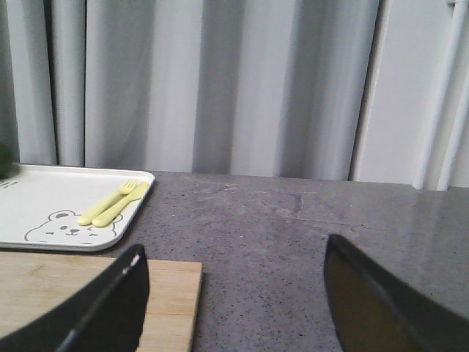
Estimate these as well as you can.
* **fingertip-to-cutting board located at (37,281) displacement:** left: 0.202 meters, down: 0.167 meters, forward: 0.206 meters
